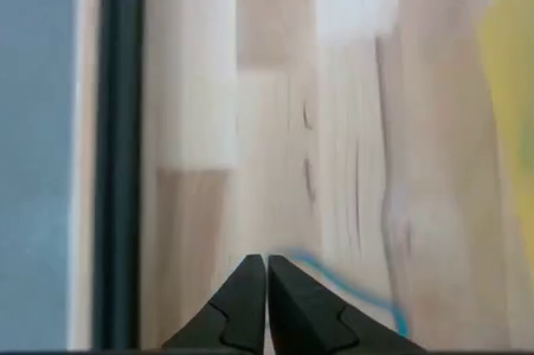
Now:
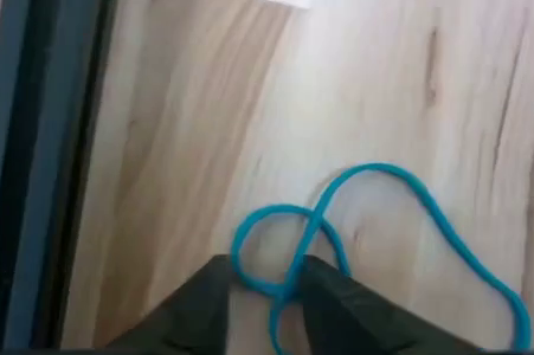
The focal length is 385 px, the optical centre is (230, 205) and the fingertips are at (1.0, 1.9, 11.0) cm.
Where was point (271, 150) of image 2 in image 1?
[232, 238]
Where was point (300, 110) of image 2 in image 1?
[242, 218]
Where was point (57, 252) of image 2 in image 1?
[133, 312]
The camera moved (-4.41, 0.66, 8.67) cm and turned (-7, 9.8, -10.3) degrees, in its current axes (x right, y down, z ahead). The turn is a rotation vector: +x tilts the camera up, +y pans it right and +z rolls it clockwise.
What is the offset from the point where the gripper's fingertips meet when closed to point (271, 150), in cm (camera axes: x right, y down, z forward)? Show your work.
Same point in image 1: (232, 238)
Lens distortion: small
Without the rotation = (232, 238) rotated by (7, -9.8, 10.3) degrees = (164, 185)
Shift in x = 164 − 271 = -107 px
Pixels from centre = 164 − 230 = -66 px
Depth = (focal length × move right − pixels from centre × move ahead) / shift = (385 × (-4.41) − (-66) × 8.67) / (-107) = (-1697.85 − (-572.22)) / (-107) = -1125.63 / (-107) = 10.5 cm
Right of the camera = (x − centre x) × depth / focal length = (271 − 230) × 10.5 / 385 = 1.1 cm
Down from the camera = (y − centre y) × depth / focal length = (150 − 205) × 10.5 / 385 = -1.5 cm
Offset = (right, down, depth) − fingertips = (1.1, -1.5, 10.5) − (1.0, 1.9, 11.0) = (0.1, -3.4, -0.5) cm
Is that point where the fingertips would close? no
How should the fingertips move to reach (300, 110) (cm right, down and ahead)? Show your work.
Same point in image 1: (242, 218)
Lens distortion: small
Without the rotation = (242, 218) rotated by (7, -9.8, 10.3) degrees = (178, 167)
Shift in x = 178 − 300 = -122 px
Pixels from centre = 178 − 230 = -52 px
Depth = (focal length × move right − pixels from centre × move ahead) / shift = (385 × (-4.41) − (-52) × 8.67) / (-122) = (-1697.85 − (-450.84)) / (-122) = -1247.01 / (-122) = 10.2 cm
Right of the camera = (x − centre x) × depth / focal length = (300 − 230) × 10.2 / 385 = 1.9 cm
Down from the camera = (y − centre y) × depth / focal length = (110 − 205) × 10.2 / 385 = -2.5 cm
Offset = (right, down, depth) − fingertips = (1.9, -2.5, 10.2) − (1.0, 1.9, 11.0) = (0.9, -4.4, -0.8) cm
Is that point where the fingertips would close? no
